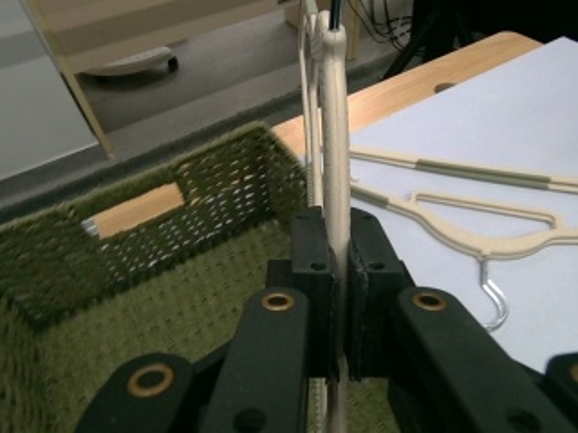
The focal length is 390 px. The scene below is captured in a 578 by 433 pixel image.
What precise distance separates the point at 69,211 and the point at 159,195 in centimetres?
17.8

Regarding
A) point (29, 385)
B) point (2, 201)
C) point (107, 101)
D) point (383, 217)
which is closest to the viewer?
point (29, 385)

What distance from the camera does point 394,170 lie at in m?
0.473

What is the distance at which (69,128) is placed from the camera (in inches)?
51.87

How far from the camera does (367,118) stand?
577 millimetres

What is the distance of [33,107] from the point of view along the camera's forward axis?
3.971 feet

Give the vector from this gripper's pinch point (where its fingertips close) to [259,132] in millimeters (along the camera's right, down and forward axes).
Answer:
(-37, -83, 237)

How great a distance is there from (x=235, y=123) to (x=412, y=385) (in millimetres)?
1561

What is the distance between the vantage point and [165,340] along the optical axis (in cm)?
34.4

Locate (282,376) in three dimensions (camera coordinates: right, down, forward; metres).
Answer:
(-0.001, 0.022, 0.055)

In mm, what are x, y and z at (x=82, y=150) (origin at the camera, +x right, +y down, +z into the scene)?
(-739, -236, 1398)

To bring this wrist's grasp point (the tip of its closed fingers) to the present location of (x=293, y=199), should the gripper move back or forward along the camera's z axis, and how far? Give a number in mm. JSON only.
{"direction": "forward", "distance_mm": 239}

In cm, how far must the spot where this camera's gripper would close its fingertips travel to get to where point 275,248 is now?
28.7

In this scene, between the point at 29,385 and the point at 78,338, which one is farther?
the point at 78,338

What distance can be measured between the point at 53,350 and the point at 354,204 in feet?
1.069

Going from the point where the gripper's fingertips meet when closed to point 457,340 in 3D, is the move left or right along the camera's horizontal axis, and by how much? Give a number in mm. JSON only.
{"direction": "right", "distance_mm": 17}

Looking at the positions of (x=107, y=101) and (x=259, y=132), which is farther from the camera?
(x=107, y=101)

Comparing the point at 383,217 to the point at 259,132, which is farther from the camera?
the point at 383,217

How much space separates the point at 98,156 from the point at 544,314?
1479 mm

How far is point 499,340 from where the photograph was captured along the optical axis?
33.3 centimetres

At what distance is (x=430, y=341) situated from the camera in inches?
2.42

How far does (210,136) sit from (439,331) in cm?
152.5

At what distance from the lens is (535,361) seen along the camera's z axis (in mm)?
319

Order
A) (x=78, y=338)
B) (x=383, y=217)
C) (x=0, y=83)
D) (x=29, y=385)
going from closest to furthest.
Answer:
(x=29, y=385) < (x=78, y=338) < (x=383, y=217) < (x=0, y=83)

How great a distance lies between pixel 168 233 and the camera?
0.370m

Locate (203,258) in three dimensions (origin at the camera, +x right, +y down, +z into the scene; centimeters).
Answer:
(-8.6, 4.3, 39.4)

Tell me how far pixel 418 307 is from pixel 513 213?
0.413 metres
